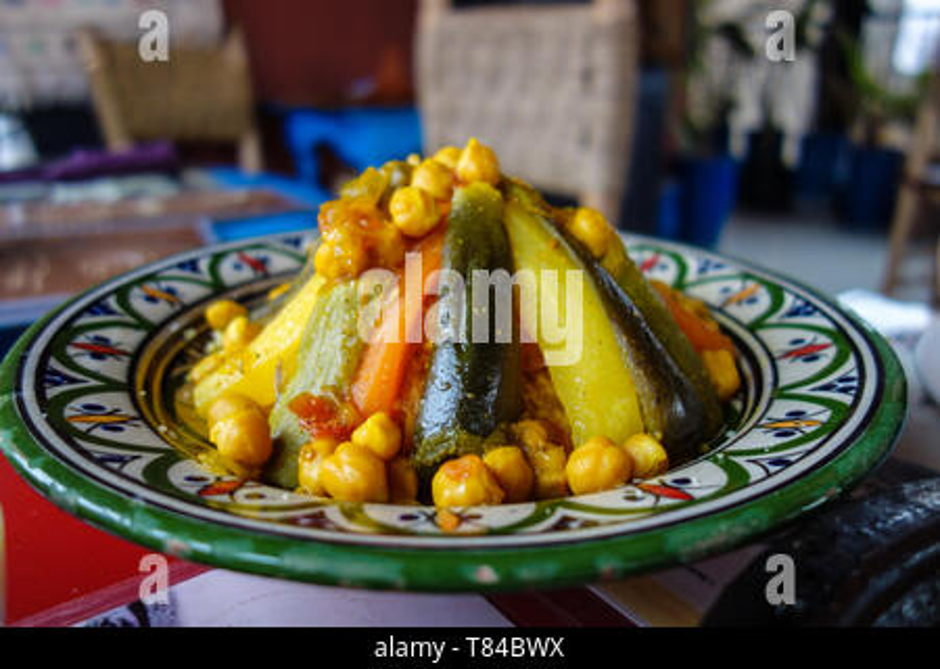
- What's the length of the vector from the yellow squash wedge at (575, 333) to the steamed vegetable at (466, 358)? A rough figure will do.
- 3 centimetres
